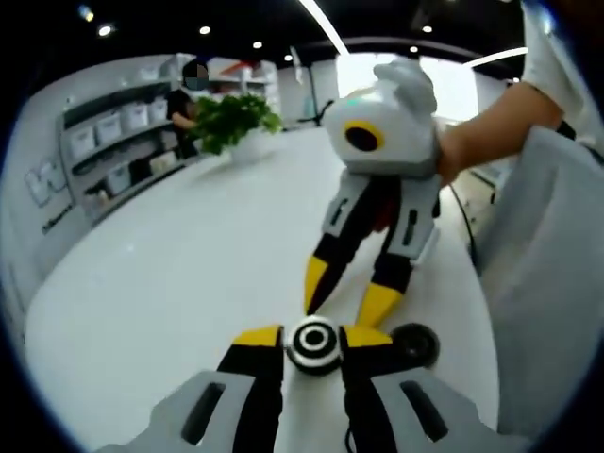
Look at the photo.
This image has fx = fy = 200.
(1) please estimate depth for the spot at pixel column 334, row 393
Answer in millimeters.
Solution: It's about 105mm away.
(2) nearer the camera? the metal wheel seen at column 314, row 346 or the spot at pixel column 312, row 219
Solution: The metal wheel seen at column 314, row 346 is nearer.
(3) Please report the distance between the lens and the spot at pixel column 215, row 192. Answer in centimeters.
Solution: Somewhere near 48.5cm.
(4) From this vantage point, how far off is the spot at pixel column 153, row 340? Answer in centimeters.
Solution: It's roughly 14.1cm from the lens.
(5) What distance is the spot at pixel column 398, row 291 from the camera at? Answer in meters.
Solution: Approximately 0.117m.
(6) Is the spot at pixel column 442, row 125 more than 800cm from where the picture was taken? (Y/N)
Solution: N
